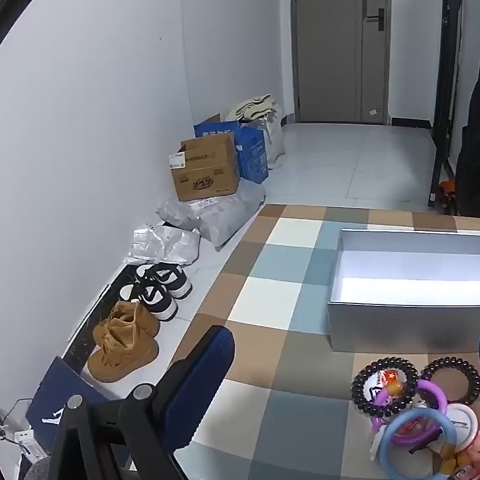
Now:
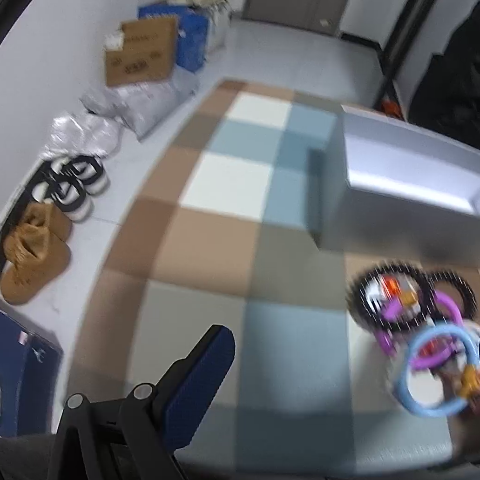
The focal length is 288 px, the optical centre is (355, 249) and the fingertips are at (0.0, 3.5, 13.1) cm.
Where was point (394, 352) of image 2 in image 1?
[379, 430]
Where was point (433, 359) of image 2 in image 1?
[417, 437]
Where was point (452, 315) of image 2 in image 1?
[437, 400]
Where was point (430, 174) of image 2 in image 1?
[440, 267]
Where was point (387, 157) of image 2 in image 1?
[390, 262]
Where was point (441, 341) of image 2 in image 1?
[423, 422]
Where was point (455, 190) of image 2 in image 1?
[471, 275]
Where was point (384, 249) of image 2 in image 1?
[387, 346]
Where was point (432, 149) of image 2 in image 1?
[437, 244]
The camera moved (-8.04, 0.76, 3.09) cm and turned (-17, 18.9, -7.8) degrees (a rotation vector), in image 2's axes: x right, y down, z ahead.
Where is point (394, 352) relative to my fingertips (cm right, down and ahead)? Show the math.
Same point in image 1: (379, 430)
Lens distortion: noticeable, but triangulation still works here
Corrected for the turn = (379, 430) rotated by (17, -18.9, 7.8) degrees = (268, 326)
Disparity in x = 268 − 394 = -126 px
Pixels from centre = 268 − 355 = -87 px
Depth = (focal length × move right − pixels from centre × move ahead) ÷ disparity = (288 × (-8.04) − (-87) × 3.09) ÷ (-126) = (-2315.52 − (-268.83)) ÷ (-126) = -2046.69 ÷ (-126) = 16.2 cm
Right of the camera ≈ 2.3 cm
Down from the camera ≈ 6.1 cm
Offset = (right, down, depth) − fingertips = (2.3, 6.1, 16.2) − (0.0, 3.5, 13.1) = (2.3, 2.6, 3.1) cm
Between the fingers? no
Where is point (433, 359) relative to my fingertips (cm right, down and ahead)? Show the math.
Same point in image 1: (417, 437)
Lens distortion: noticeable, but triangulation still works here
Corrected for the turn = (417, 437) rotated by (17, -18.9, 7.8) degrees = (301, 331)
Disparity in x = 301 − 433 = -132 px
Pixels from centre = 301 − 355 = -54 px
Depth = (focal length × move right − pixels from centre × move ahead) ÷ disparity = (288 × (-8.04) − (-54) × 3.09) ÷ (-132) = (-2315.52 − (-166.86)) ÷ (-132) = -2148.66 ÷ (-132) = 16.3 cm
Right of the camera ≈ 4.8 cm
Down from the camera ≈ 6.7 cm
Offset = (right, down, depth) − fingertips = (4.8, 6.7, 16.3) − (0.0, 3.5, 13.1) = (4.8, 3.2, 3.2) cm
Between the fingers? no
